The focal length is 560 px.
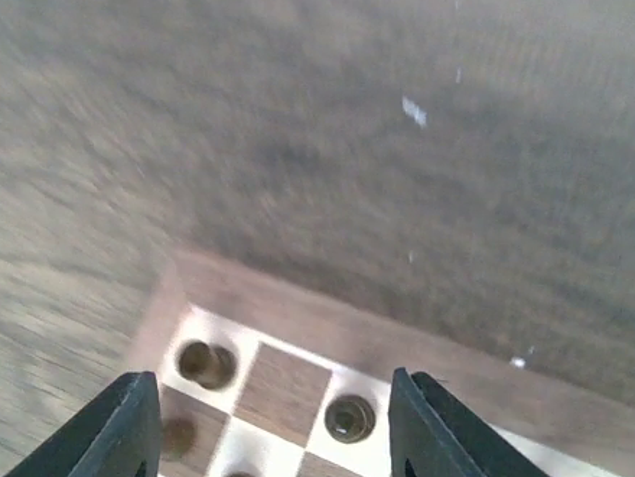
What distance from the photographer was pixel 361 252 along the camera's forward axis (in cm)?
25.6

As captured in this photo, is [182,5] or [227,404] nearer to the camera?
[227,404]

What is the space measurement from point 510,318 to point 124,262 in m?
0.175

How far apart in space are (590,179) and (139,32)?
0.808 feet

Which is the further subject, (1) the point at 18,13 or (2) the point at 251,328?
(1) the point at 18,13

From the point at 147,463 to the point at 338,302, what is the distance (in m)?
0.140

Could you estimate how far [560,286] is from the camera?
24.3 cm

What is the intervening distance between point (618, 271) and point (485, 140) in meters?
0.077

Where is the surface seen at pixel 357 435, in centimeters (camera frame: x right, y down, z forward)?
(1.4, 7.0, 20.7)

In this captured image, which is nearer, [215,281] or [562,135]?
[215,281]

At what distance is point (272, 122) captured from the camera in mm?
282

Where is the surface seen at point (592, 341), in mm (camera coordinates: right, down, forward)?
(108, 40, 235)

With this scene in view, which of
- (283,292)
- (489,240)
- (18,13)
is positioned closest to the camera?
(283,292)

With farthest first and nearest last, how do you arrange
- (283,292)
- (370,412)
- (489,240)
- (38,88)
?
(38,88), (489,240), (283,292), (370,412)

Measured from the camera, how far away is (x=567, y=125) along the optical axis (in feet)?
0.866

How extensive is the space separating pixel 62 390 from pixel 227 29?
204mm

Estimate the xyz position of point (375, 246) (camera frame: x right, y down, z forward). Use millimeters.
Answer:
(26, 3, 256)

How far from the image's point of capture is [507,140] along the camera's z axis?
0.265m

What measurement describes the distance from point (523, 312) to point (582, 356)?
2.6cm

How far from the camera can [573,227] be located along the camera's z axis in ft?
0.818

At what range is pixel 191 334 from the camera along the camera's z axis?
228 mm

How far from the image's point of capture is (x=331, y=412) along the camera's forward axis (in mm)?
208

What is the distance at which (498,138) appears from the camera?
26.6 cm
